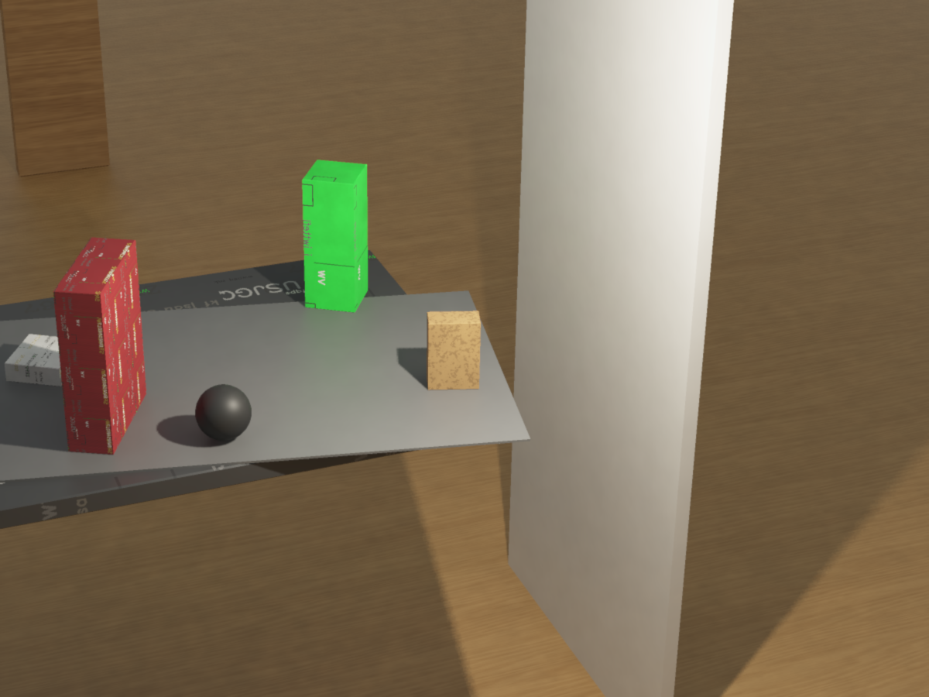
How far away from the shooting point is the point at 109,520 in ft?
10.481

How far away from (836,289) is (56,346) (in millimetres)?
2132

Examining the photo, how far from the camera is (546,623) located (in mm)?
2952

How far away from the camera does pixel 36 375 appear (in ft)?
7.666

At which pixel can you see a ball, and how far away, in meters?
(223, 412), 2.188 meters

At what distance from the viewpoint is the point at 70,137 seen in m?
4.521

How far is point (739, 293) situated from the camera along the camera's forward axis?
4017 millimetres

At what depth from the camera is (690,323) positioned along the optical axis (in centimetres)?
233.3

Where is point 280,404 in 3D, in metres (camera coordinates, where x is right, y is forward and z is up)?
(-0.227, 2.308, -0.069)

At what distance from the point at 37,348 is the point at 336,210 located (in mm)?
425

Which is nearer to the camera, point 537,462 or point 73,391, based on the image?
point 73,391

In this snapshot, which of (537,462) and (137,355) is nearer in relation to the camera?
(137,355)

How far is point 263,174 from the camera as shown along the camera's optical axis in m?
4.561

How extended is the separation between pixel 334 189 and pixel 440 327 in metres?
0.275

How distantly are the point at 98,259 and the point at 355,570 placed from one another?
104.1 cm

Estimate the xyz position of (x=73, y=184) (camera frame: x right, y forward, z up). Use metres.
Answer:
(-0.936, 4.485, 0.392)

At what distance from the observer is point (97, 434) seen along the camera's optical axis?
2.184m

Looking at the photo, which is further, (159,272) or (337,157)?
(337,157)
